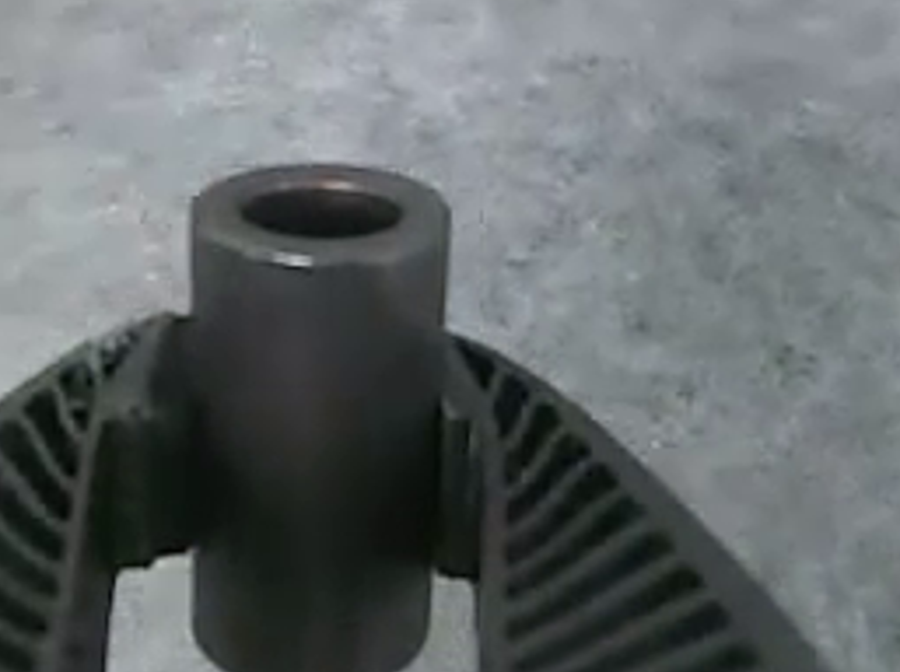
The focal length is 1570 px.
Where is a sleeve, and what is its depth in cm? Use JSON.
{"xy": [316, 327], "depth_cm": 11.6}
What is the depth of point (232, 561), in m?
0.12
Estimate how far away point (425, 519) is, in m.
0.12
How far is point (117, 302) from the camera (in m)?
0.28
